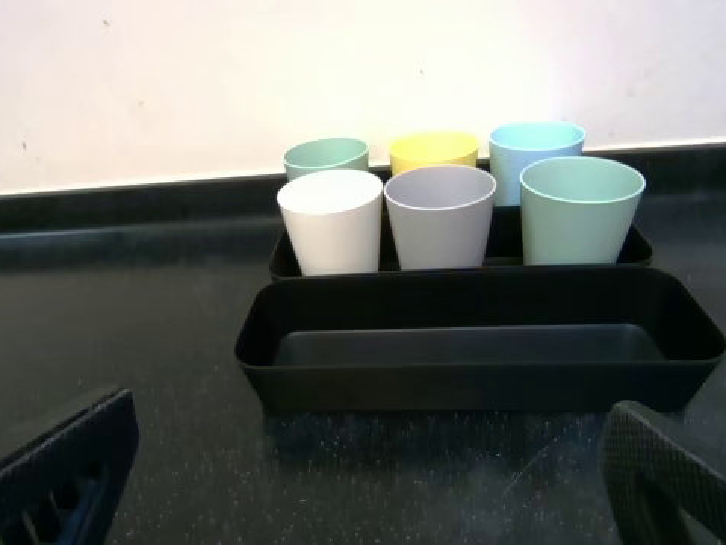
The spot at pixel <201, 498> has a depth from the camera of 250 millimeters.
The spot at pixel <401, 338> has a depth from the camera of 337 millimeters.
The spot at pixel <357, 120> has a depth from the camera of 466 millimeters.
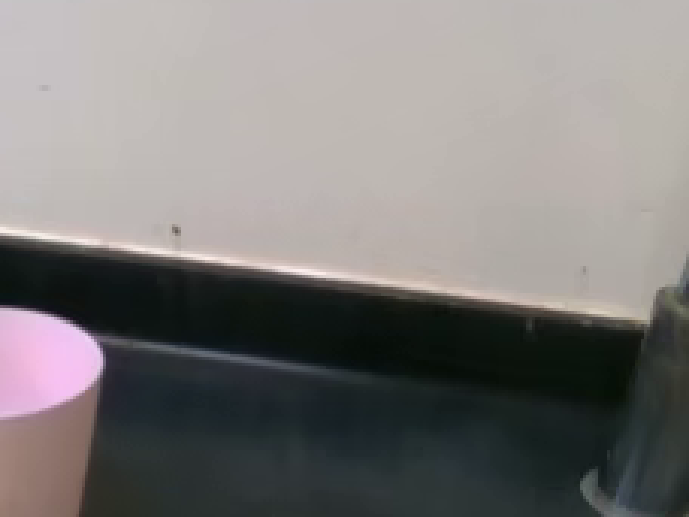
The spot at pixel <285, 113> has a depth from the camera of 467 millimeters.
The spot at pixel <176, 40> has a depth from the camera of 458 millimeters.
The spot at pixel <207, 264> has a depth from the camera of 487 millimeters.
